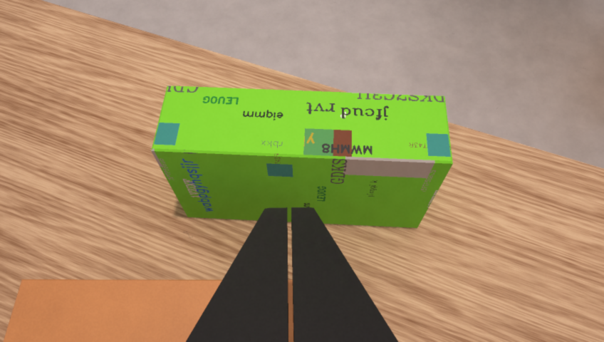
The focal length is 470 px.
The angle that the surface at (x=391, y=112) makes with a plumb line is 90 deg.
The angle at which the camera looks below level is 61 deg.
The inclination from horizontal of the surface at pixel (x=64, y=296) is 0 deg.
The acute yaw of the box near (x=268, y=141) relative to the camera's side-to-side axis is 3 deg.
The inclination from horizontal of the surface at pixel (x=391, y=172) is 90 deg.
